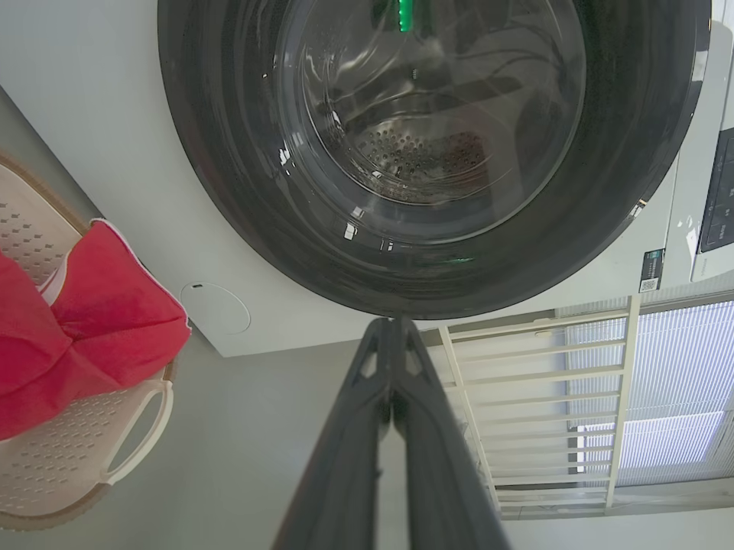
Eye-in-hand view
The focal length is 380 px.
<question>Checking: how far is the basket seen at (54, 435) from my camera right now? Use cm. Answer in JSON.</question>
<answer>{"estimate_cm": 34.8}</answer>
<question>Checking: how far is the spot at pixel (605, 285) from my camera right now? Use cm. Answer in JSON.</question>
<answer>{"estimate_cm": 43.7}</answer>
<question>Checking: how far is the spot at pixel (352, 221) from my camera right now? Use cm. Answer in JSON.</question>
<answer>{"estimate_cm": 42.9}</answer>
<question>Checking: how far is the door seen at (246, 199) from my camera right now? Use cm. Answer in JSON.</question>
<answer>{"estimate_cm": 39.1}</answer>
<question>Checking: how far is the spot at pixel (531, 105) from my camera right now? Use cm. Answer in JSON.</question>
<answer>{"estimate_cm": 33.1}</answer>
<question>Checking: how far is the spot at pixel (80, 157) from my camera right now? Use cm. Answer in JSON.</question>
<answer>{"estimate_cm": 44.4}</answer>
